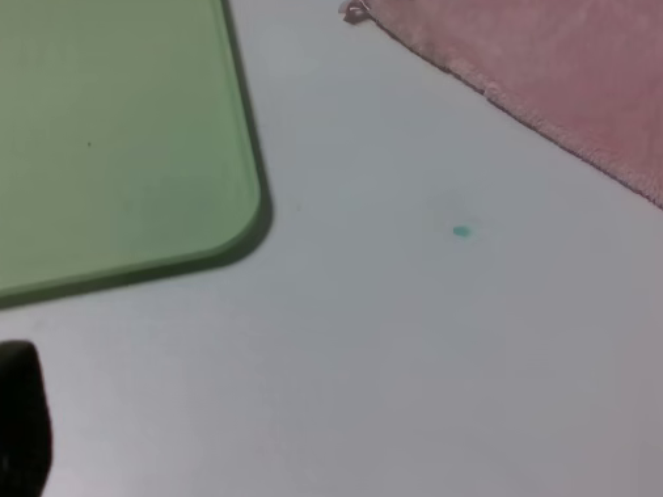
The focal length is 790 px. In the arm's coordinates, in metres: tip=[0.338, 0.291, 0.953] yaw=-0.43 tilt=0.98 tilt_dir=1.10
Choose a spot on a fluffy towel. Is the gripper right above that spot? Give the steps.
Fluffy towel: at (590, 0)
Going straight down, the gripper lands: below the picture
Offset right in the picture ≈ 0.166 m
Offset up in the picture ≈ 0.334 m
Picture right, in the arm's axes = (cos(yaw), sin(yaw)) = (cos(-0.43), sin(-0.43)) = (0.909, -0.417)
Picture up, in the arm's axes = (-sin(yaw), cos(yaw)) = (0.417, 0.909)
Move = offset right · picture right + offset up · picture up = 0.166 · (0.909, -0.417) + 0.334 · (0.417, 0.909) = (0.290, 0.234) m
Goal = tip + move = (0.338, 0.291) + (0.290, 0.234) = (0.628, 0.525) m
Length of the move = √(0.290² + 0.234²) = 0.373 m
Lined up (within 0.02 m)? 0.373 ≥ 0.02, so no
